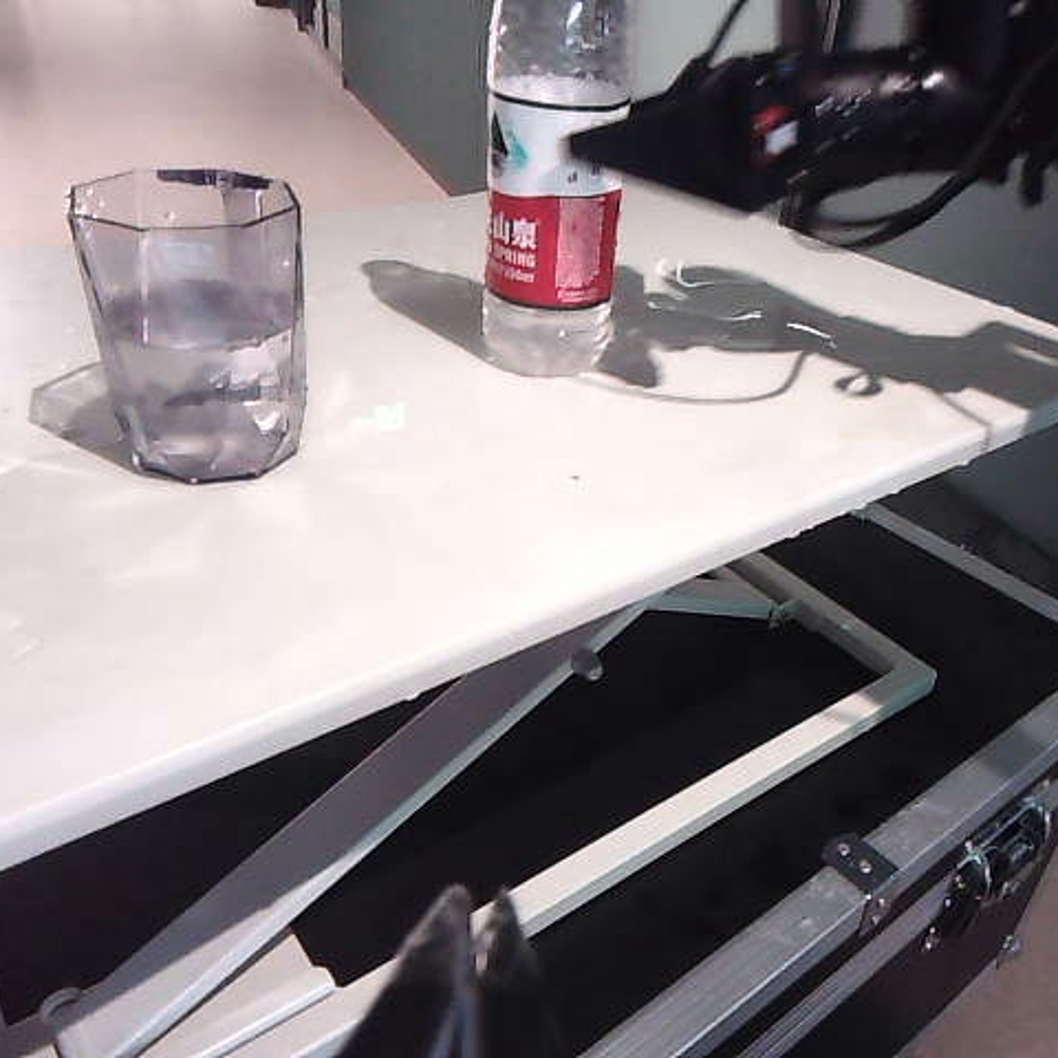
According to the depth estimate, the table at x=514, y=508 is 16 inches from the camera.
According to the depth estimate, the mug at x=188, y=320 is 14 inches from the camera.
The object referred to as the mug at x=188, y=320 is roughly 5 inches long.
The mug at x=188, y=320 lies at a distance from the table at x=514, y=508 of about 5 inches.
